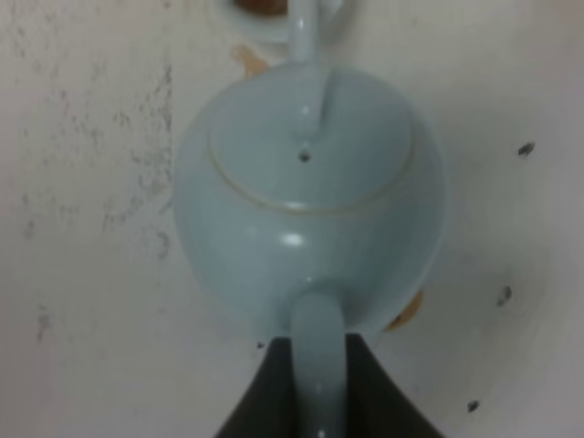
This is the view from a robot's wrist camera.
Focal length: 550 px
In terms of depth, which comes first from the camera: the spot at (554, 188) or the spot at (412, 44)? The spot at (412, 44)
Which sits closer to the camera, the spot at (452, 341) or the spot at (61, 187), in this frame? The spot at (61, 187)
Work out how far the spot at (99, 356) is from the camera's viewpoint. Answer in m. Roughly is fine. About 0.26 metres
Distance of the spot at (79, 291) from camera < 0.3 metres? Yes
Say how far the spot at (79, 291) is from the spot at (554, 188). Answer in m. Roughly is fine. About 0.25 metres
From the spot at (452, 341), how far is the spot at (61, 187) in m? Roughly is fine. About 0.23 metres
